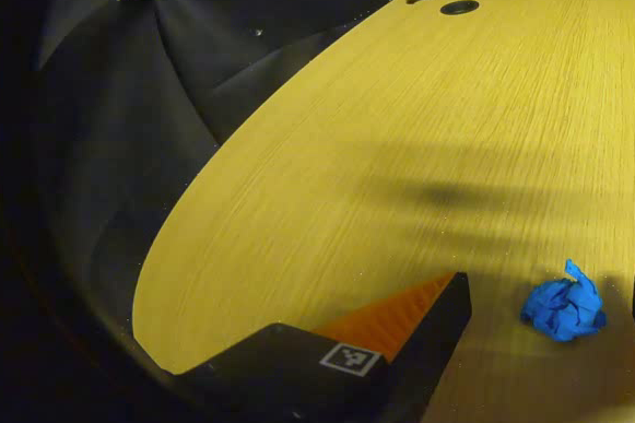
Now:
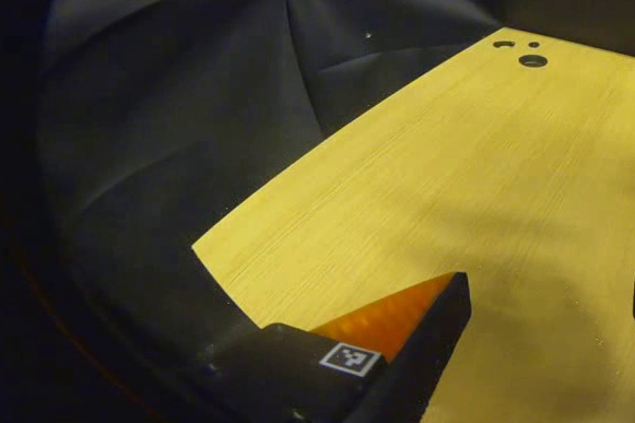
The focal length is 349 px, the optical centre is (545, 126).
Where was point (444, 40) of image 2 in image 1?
[348, 17]
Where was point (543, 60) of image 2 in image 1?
[473, 4]
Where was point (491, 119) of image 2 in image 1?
[417, 92]
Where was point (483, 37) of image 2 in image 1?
out of view
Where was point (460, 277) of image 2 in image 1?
on the gripper
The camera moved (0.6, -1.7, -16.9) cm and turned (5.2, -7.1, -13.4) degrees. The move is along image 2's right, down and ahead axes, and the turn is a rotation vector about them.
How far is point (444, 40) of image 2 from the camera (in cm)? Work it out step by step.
In image 1: (348, 17)
Lens distortion: too large to triangulate
Depth by eye ~ 74.3 cm
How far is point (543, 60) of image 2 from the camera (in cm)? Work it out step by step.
In image 1: (473, 4)
Lens distortion: too large to triangulate
Depth by eye ~ 66.2 cm
